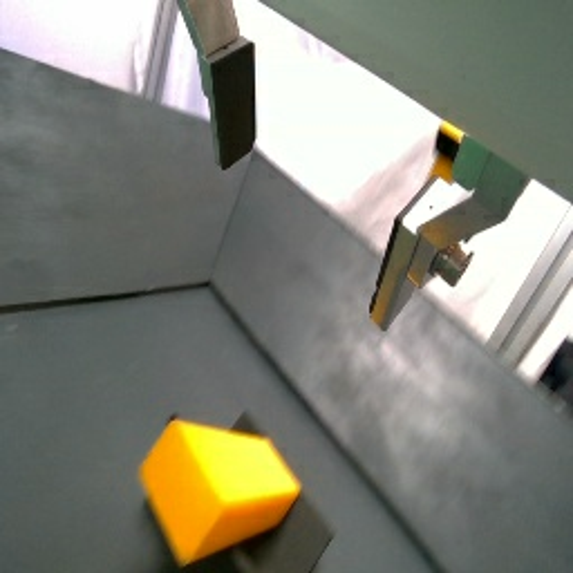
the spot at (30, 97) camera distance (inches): 15
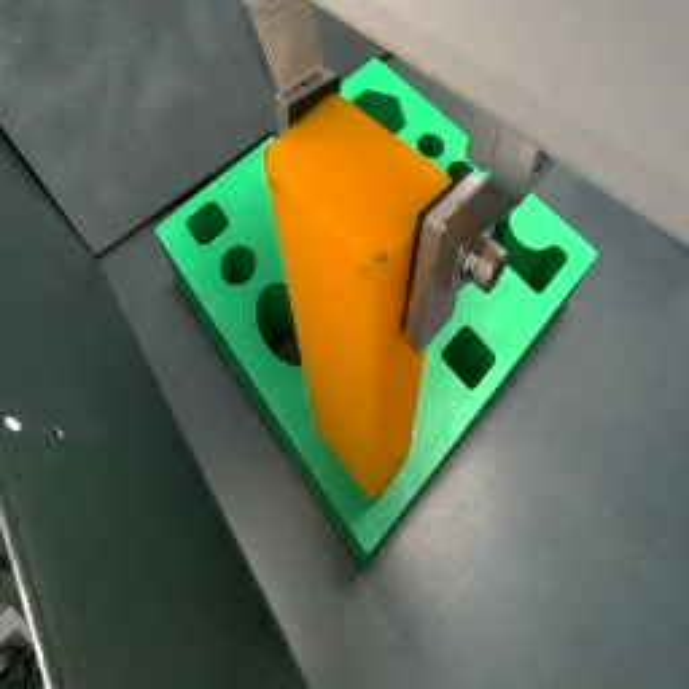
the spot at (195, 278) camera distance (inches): 12
